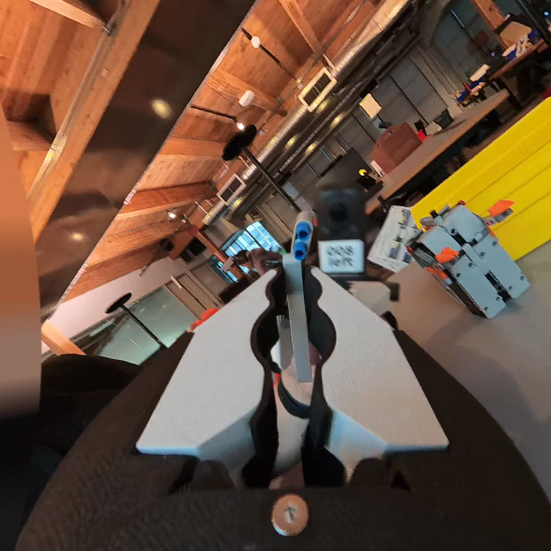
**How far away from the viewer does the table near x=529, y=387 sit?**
22.0cm.

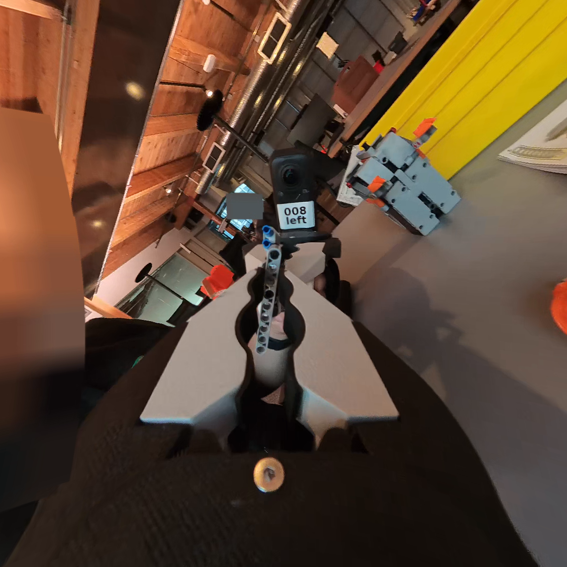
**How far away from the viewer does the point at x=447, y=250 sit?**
27.6cm.

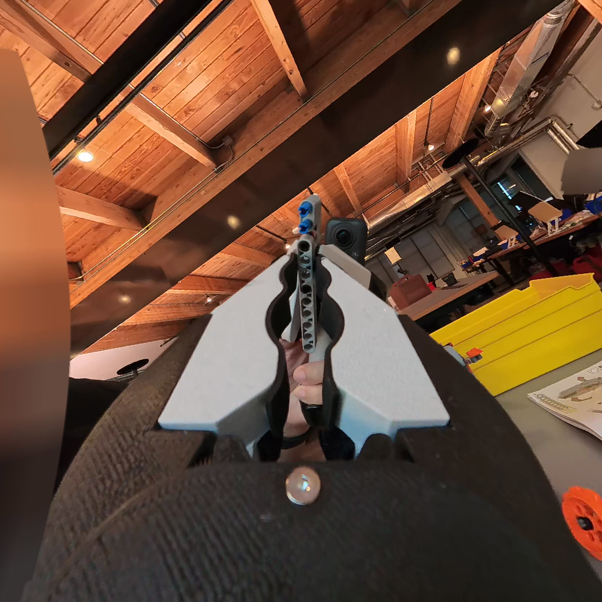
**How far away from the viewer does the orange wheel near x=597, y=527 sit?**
19.6cm.

